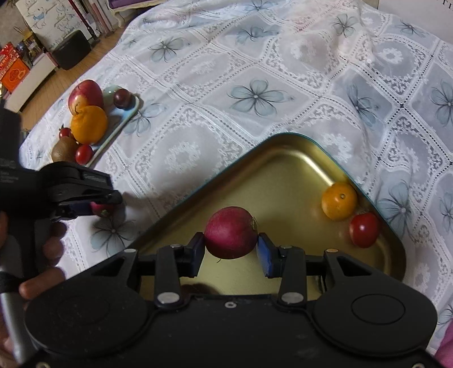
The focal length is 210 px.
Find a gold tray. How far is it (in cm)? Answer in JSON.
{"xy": [279, 182], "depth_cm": 22.1}
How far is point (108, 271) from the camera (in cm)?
6.9
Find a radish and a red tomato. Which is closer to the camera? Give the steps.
Radish: at (230, 231), depth ≈ 12.3 cm
Red tomato: at (364, 226), depth ≈ 17.1 cm
Depths: 12.3 < 17.1
Answer: radish
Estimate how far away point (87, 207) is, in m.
0.218
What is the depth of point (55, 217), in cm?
14.1
